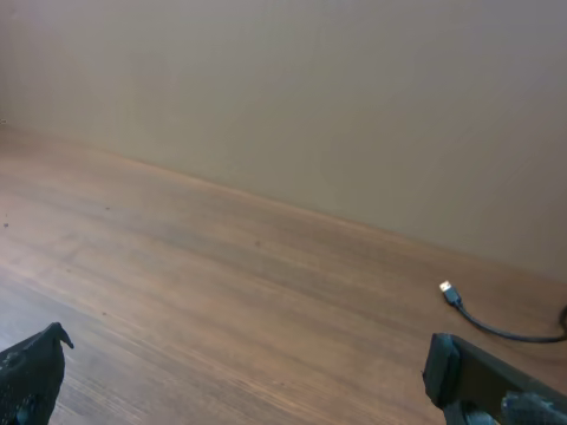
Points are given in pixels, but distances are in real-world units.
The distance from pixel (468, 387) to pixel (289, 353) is 287 mm.
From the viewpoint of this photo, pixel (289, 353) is 354 mm away.
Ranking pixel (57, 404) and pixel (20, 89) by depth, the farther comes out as pixel (20, 89).
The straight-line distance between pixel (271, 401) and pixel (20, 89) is 867 mm.
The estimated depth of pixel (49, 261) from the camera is 413 mm.
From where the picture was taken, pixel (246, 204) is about 636 mm away.
